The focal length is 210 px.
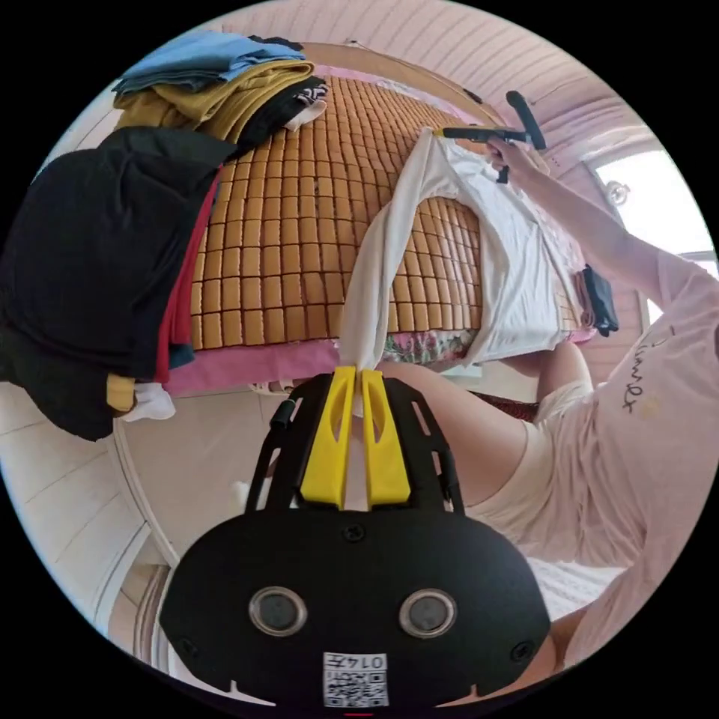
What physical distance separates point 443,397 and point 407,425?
20.9 centimetres

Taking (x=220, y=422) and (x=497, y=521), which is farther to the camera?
(x=220, y=422)

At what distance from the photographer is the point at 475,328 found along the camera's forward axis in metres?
0.328

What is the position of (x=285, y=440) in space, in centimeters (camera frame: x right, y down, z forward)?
(-2.9, 2.8, 7.5)

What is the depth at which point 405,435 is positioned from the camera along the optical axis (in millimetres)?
80

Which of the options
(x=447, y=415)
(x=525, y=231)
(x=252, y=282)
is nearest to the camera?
(x=252, y=282)

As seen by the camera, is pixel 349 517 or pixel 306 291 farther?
pixel 306 291

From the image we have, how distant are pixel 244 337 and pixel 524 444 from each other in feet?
1.344

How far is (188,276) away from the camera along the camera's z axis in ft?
0.504

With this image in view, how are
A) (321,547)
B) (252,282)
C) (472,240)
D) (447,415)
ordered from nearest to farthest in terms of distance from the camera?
(321,547), (252,282), (447,415), (472,240)

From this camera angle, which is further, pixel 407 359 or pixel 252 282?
pixel 407 359

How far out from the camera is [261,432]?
76.7cm

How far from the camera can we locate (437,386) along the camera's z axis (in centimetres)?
28.0

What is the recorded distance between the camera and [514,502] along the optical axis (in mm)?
233

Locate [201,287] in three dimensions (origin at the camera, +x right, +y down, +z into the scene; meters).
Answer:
(-0.189, -0.093, 0.194)

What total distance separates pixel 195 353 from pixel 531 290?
0.666 m

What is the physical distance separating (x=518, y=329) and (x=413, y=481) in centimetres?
46.3

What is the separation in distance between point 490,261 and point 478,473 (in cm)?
38.4

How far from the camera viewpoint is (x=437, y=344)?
318 millimetres

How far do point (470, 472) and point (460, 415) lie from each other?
80 millimetres

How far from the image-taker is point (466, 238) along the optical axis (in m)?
0.328

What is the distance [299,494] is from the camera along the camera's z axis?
0.201 feet

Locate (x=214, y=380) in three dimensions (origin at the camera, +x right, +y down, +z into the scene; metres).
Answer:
(-0.184, 0.016, 0.226)
